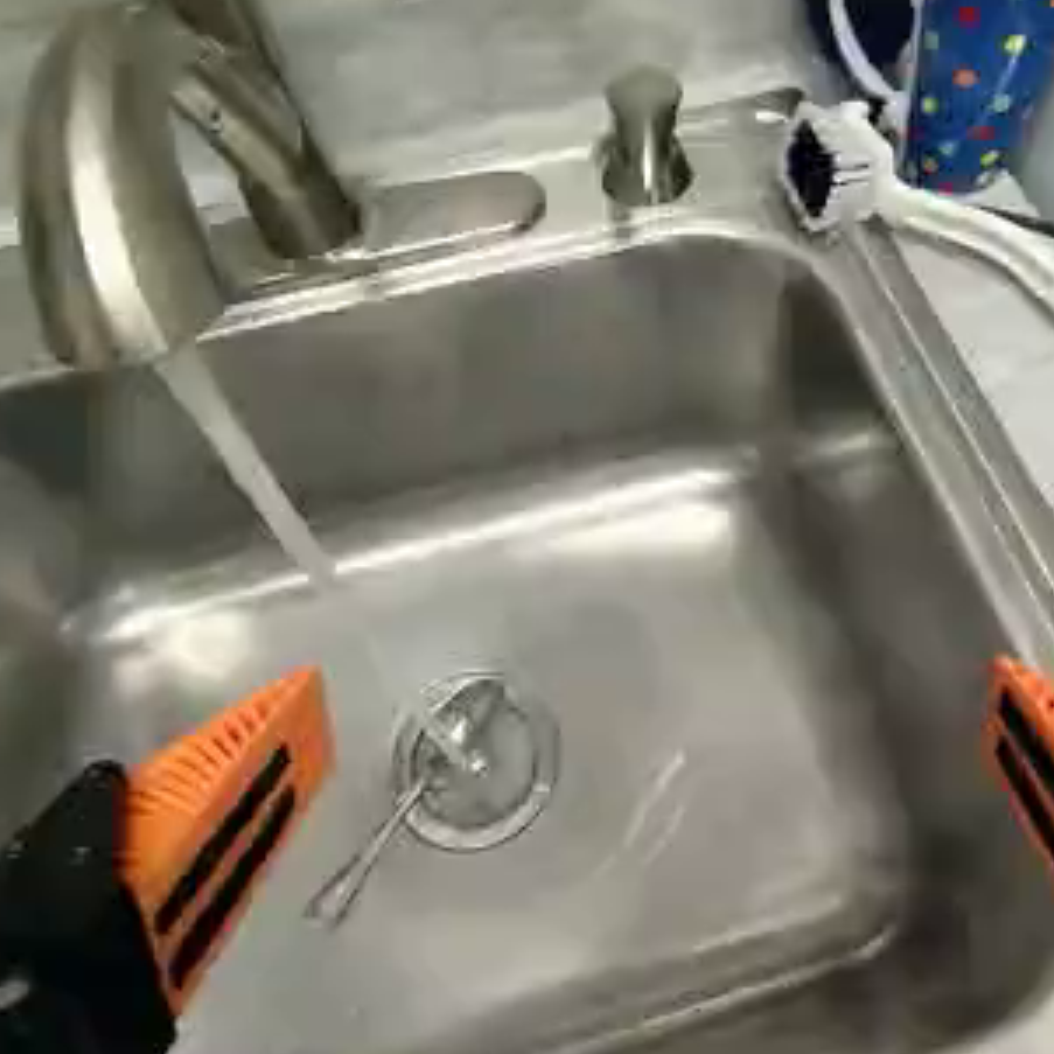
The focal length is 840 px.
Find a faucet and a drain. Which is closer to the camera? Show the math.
Faucet: at (120, 264), depth ≈ 22.2 cm
Drain: at (470, 807), depth ≈ 53.5 cm
Comparison: 22.2 < 53.5
Closer: faucet
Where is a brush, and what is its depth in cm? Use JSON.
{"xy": [838, 166], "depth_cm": 43.6}
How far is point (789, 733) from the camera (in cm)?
53.9
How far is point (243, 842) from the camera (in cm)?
14.7
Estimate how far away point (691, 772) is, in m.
0.536
